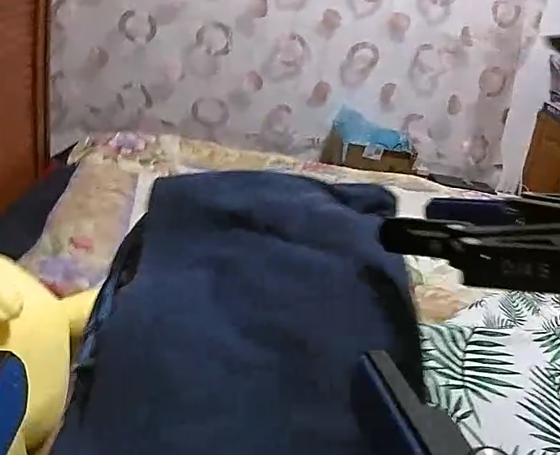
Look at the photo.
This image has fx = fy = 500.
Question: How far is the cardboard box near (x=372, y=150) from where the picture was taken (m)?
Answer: 1.953 m

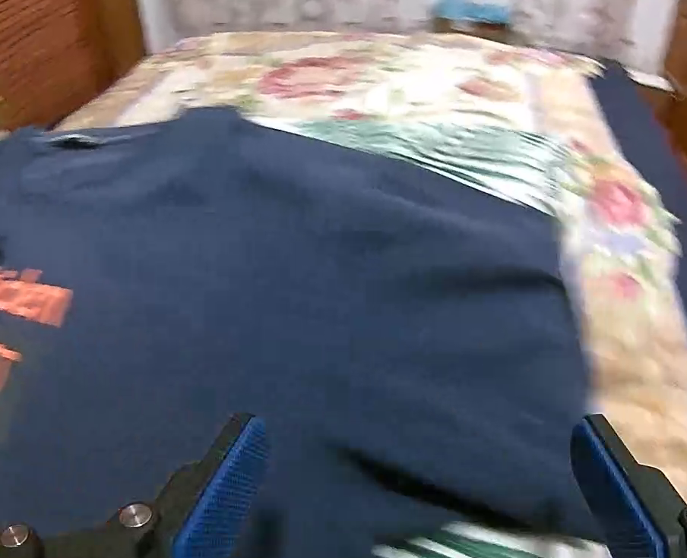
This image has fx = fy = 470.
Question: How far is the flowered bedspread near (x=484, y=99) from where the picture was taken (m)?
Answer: 0.948 m

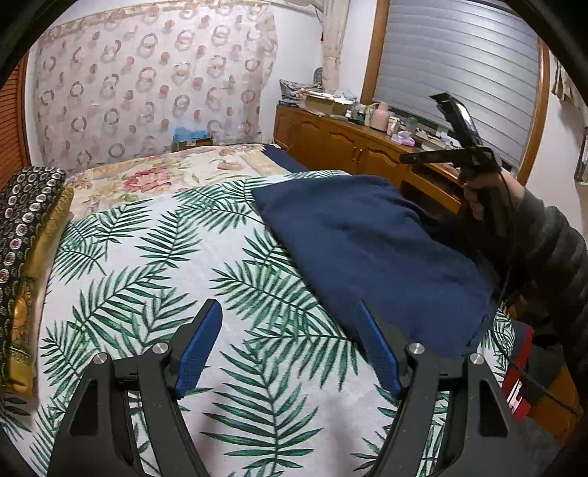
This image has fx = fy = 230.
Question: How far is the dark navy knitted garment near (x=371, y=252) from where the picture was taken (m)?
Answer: 0.249 m

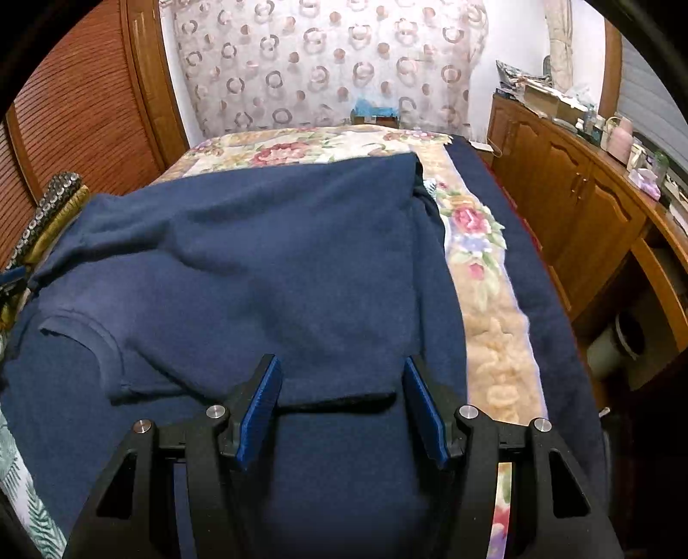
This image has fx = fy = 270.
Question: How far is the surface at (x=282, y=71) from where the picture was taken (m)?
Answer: 1.367 m

